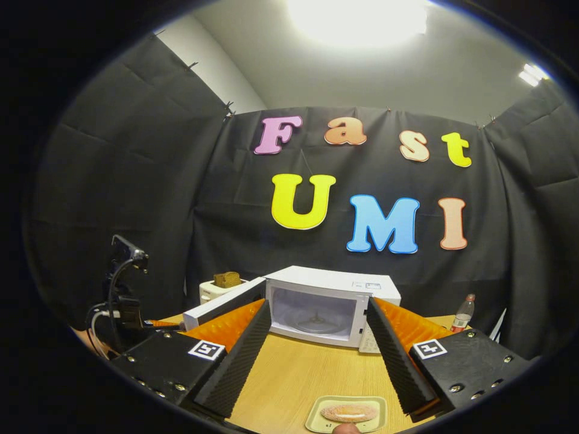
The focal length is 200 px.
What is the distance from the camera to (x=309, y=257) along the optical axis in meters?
0.890

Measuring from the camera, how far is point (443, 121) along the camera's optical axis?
785mm

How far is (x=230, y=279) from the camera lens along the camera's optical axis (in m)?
0.664

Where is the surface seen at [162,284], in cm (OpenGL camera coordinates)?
(-75.9, -43.0, -88.1)

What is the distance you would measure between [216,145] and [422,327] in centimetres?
138.1

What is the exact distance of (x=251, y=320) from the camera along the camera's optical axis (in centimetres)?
11.2

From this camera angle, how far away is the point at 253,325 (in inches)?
4.13

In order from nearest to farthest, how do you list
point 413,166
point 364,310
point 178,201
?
point 364,310 → point 413,166 → point 178,201

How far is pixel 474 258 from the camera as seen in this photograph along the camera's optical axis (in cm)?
59.6

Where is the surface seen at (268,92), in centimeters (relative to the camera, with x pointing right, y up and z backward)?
(-36.9, 195.1, -215.0)

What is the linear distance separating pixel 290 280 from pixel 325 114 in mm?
1103

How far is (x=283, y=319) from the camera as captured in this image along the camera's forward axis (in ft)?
1.881

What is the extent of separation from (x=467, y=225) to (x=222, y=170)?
1.399m

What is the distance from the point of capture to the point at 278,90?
6.866ft

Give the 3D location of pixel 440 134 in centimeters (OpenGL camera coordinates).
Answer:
(86.8, 57.6, -78.1)

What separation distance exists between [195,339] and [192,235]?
1.088m

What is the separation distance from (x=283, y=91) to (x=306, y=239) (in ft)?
7.799

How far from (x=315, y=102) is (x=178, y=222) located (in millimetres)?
2373

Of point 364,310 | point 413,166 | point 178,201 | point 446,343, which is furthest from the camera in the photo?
point 178,201

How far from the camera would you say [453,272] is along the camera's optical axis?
24.93 inches

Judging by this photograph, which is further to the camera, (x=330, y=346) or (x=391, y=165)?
(x=391, y=165)

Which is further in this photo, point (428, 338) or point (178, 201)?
point (178, 201)

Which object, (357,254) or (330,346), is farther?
(357,254)
